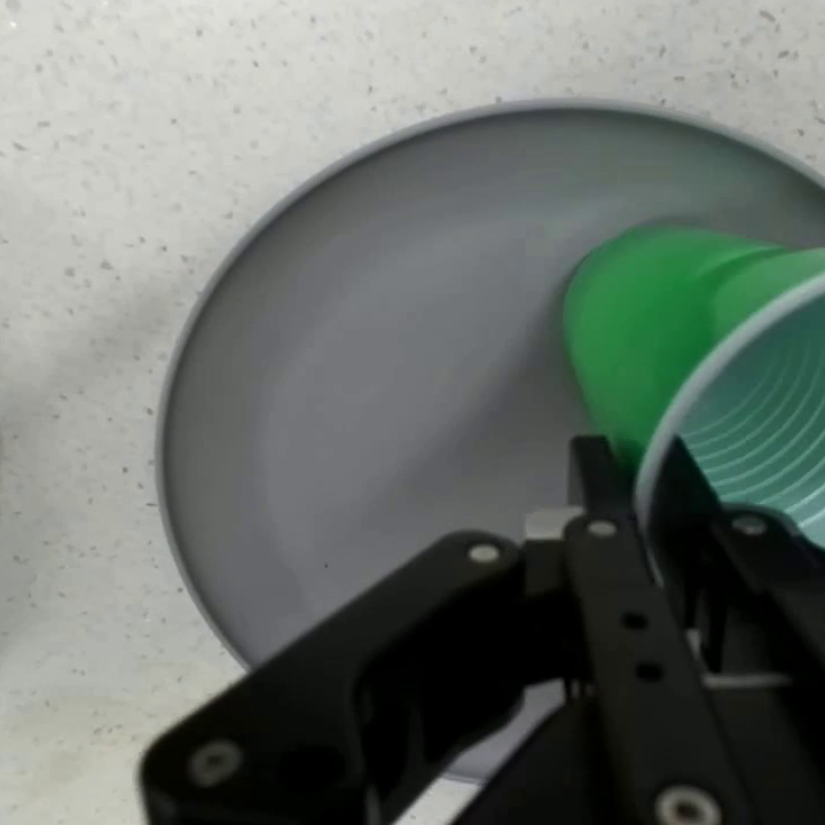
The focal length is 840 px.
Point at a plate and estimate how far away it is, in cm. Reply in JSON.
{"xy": [371, 408], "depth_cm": 28.2}
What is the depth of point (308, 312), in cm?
26.5
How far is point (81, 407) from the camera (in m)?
0.285
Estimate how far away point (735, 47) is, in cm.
23.3
